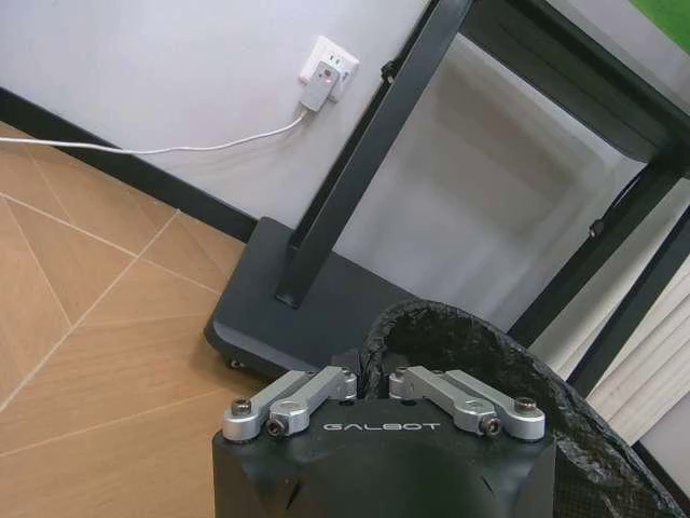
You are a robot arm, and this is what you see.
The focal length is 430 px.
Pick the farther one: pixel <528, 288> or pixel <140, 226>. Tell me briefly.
My answer is pixel <528, 288>.
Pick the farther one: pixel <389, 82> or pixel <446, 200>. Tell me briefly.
My answer is pixel <446, 200>.
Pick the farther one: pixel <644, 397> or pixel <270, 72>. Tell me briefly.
My answer is pixel <644, 397>.
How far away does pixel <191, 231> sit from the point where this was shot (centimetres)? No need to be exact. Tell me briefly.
85cm.
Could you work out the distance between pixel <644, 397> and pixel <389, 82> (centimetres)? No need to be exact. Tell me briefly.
About 93cm apart.
